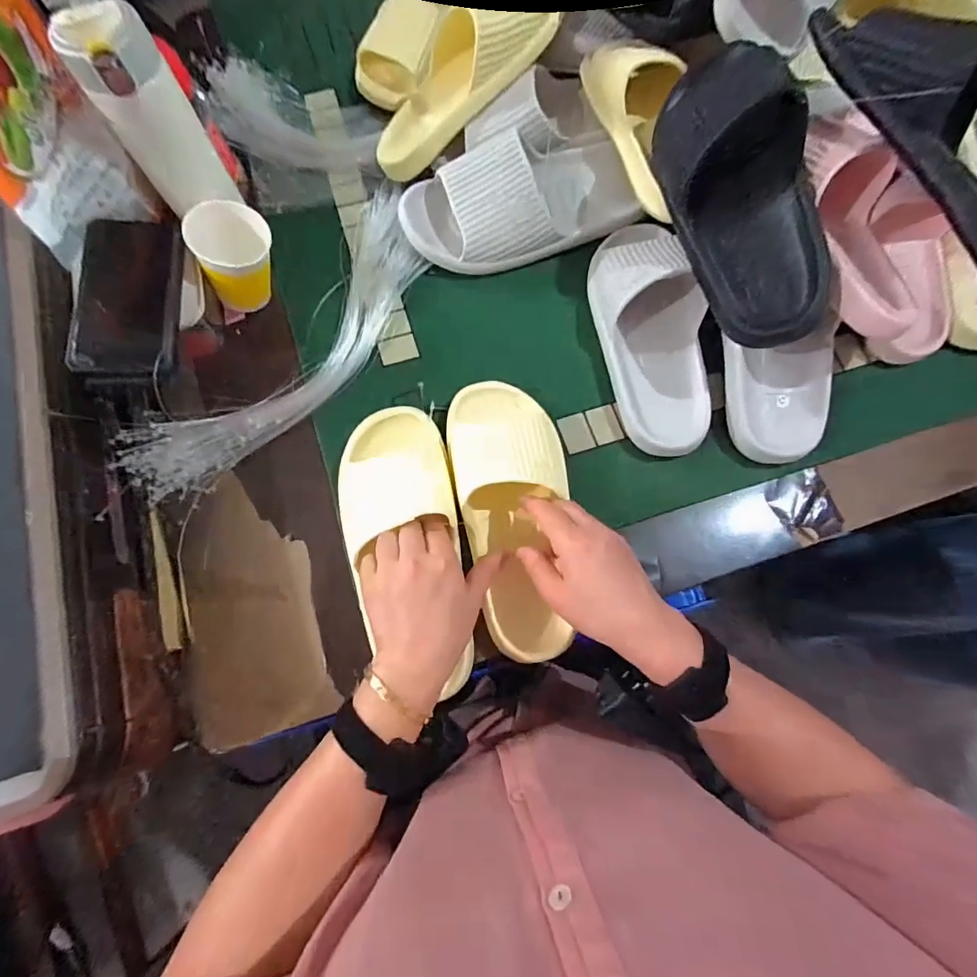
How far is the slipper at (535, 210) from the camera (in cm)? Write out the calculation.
Edges: (405, 236), (619, 156)
Actual span across the view ≈ 24.1 cm
Span in the image = √((619 - 405)² + (236 - 156)²) = 228 px
Focal length ≈ 470 px
Distance = focal length · actual span / span in the image = 470 · 24.1 / 228 = 49.7 cm
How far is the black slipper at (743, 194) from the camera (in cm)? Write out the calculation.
Edges: (725, 47), (769, 349)
Actual span across the view ≈ 26.9 cm
Span in the image = √((769 - 725)² + (349 - 47)²) = 305 px
Distance = focal length · actual span / span in the image = 470 · 26.9 / 305 = 41.5 cm
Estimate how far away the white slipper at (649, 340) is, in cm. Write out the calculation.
Edges: (627, 226), (689, 453)
Actual span across the view ≈ 23.4 cm
Span in the image = √((689 - 627)² + (453 - 226)²) = 235 px
Distance = focal length · actual span / span in the image = 470 · 23.4 / 235 = 46.8 cm
